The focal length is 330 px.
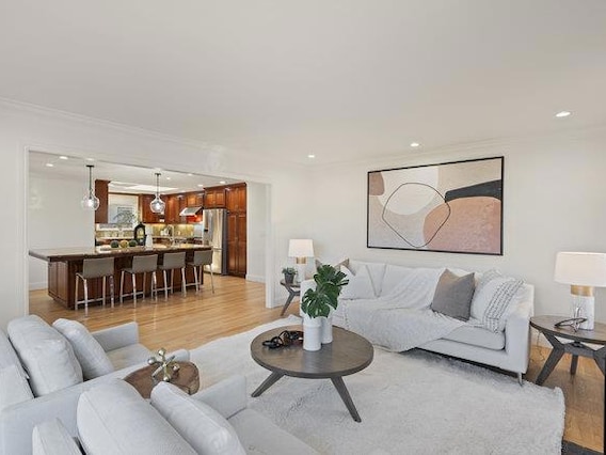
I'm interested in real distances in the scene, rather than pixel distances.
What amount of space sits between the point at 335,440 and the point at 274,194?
3882 mm

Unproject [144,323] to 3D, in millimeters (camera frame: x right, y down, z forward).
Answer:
(-2215, 1332, 4558)

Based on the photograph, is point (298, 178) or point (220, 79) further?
point (298, 178)

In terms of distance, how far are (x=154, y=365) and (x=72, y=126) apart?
8.56 feet

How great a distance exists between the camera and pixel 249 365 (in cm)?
326

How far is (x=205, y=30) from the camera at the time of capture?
184cm

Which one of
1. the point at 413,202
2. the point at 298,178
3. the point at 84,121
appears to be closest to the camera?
the point at 84,121

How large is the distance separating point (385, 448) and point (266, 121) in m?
2.95

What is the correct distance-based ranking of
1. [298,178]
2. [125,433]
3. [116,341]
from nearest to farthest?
[125,433], [116,341], [298,178]

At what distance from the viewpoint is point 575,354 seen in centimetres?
296

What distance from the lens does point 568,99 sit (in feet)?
9.63

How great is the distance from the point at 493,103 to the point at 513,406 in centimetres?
248

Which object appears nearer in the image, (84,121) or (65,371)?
(65,371)

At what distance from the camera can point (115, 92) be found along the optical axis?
2.66 m

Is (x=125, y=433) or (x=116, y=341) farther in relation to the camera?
(x=116, y=341)

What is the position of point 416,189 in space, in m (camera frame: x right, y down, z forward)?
(1.61, -0.54, 4.85)

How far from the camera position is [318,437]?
7.23 ft

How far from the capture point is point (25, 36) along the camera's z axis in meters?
1.86

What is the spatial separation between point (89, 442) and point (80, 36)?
2058 millimetres

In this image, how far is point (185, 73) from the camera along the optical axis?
2350mm

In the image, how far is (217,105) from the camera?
2979 mm

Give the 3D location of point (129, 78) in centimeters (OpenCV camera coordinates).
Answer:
(-129, -110, 242)

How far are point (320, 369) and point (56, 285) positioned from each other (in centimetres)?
555
